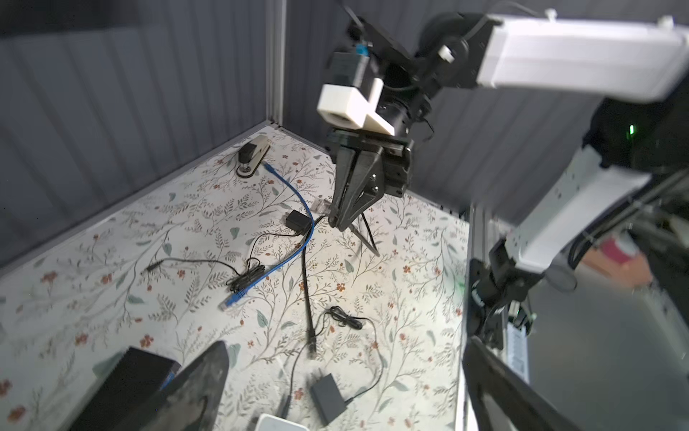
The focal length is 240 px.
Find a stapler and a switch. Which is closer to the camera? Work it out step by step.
Stapler: at (253, 153), depth: about 62.8 cm
Switch: at (126, 381), depth: about 30.3 cm
Comparison: 30.3 < 62.8
Closer to the camera: switch
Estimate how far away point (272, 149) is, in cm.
73.1
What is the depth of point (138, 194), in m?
0.529
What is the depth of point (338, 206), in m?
0.252
